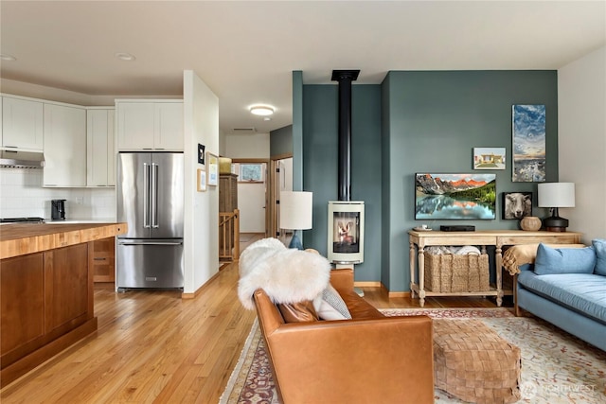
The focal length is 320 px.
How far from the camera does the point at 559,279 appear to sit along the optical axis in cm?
273

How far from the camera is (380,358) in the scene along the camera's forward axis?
4.81 ft

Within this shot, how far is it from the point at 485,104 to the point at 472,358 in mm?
3220

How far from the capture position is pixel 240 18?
2.74 metres

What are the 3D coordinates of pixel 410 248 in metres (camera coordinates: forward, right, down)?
(3.80, 1.27, 0.55)

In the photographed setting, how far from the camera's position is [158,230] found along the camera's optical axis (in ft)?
13.3

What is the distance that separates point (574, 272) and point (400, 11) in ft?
9.07

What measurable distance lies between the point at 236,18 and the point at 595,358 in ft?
12.6

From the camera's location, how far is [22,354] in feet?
7.11

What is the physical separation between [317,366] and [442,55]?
3.40 metres

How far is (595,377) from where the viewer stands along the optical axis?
210 cm

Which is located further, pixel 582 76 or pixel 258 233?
pixel 258 233

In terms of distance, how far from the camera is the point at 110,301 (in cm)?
374

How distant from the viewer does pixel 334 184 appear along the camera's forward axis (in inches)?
171

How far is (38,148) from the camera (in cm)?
418

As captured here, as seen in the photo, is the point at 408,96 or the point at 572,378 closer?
the point at 572,378

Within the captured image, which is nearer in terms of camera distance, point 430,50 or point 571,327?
point 571,327

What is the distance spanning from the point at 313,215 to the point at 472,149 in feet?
6.93

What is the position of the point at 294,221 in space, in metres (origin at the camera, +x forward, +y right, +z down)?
(3.46, -0.09, 0.21)

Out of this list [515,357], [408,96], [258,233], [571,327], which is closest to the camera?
[515,357]

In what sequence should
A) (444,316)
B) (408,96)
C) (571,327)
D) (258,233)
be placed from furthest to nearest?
(258,233)
(408,96)
(444,316)
(571,327)

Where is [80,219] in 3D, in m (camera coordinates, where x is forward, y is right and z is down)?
(4.57, -3.16, 0.26)

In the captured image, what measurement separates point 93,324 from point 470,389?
300cm
